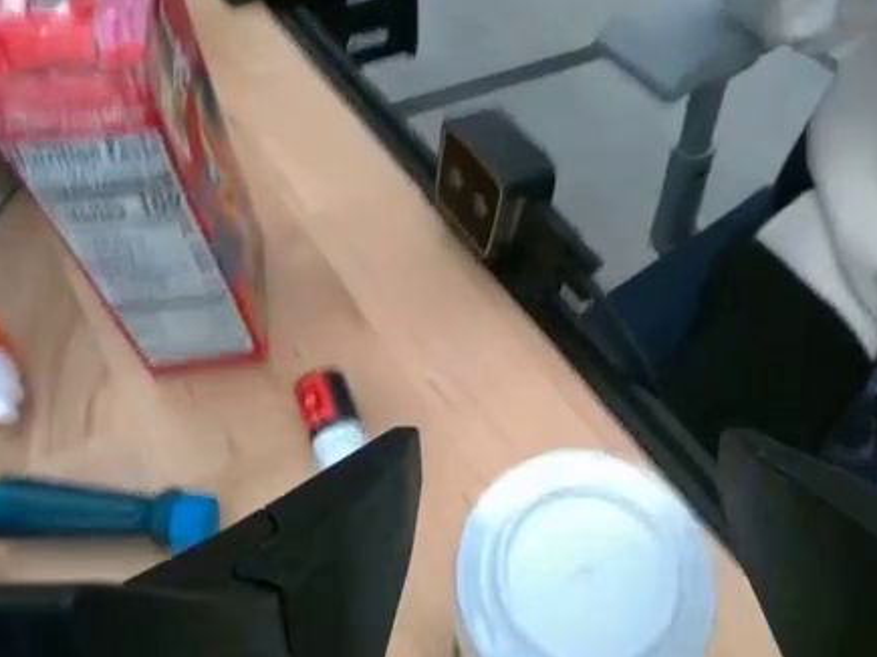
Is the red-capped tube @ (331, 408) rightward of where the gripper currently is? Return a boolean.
False
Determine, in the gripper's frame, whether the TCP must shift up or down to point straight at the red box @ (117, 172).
up
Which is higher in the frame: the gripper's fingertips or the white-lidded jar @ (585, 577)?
The gripper's fingertips
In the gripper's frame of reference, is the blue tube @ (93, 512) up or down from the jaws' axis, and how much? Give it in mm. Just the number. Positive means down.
58
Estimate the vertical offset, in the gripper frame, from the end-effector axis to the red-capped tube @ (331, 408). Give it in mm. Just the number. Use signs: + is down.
39
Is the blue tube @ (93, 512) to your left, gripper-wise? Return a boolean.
True
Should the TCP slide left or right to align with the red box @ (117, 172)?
left
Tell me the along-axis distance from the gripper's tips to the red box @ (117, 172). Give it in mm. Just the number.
74
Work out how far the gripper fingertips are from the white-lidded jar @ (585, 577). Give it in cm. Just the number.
1.9
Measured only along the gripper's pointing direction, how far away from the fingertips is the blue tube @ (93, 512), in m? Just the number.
0.069
